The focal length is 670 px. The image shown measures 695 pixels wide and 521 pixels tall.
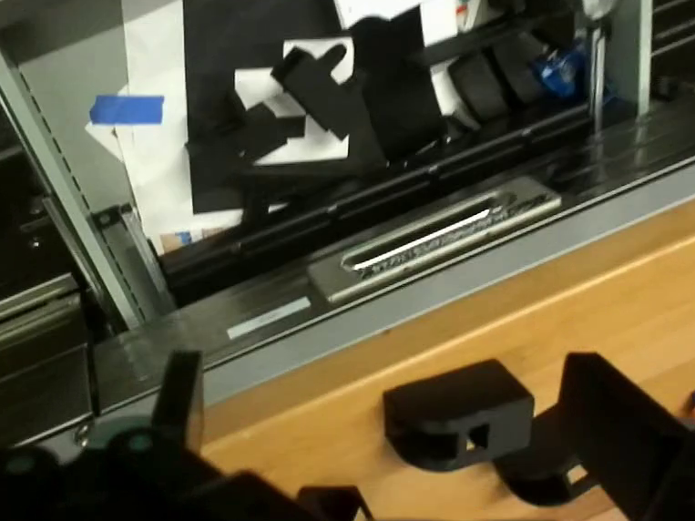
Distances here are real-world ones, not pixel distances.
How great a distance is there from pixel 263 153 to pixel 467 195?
174 mm

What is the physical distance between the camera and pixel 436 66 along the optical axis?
611mm

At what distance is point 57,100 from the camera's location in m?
0.502

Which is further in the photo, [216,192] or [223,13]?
[216,192]

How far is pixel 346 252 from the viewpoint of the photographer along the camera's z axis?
0.548 m

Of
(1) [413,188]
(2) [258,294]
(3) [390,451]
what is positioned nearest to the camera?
(3) [390,451]

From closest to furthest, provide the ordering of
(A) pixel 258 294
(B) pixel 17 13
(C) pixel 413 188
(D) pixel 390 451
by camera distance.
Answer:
(B) pixel 17 13
(D) pixel 390 451
(A) pixel 258 294
(C) pixel 413 188

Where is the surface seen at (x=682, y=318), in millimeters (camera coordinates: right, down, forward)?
(238, 42, 517)

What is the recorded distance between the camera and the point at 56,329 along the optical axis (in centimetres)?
55.6

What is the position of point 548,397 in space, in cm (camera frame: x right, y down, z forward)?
(14.4, 10.0, 50.6)

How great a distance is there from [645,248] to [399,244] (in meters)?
0.169

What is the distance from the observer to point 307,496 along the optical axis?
449 mm

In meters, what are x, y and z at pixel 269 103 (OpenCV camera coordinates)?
(-0.067, -0.133, 0.566)

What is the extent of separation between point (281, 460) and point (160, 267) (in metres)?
0.217

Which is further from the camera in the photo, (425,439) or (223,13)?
(223,13)

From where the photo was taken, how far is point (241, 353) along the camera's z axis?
47.6cm

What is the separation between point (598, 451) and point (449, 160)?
0.480m

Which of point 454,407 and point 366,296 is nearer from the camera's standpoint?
point 454,407

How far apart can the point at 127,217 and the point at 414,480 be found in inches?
12.00

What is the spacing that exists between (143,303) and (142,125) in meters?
0.150

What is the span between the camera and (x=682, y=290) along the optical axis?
502 mm

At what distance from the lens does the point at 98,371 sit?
1.640ft

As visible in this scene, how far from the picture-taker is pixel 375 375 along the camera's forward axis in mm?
433
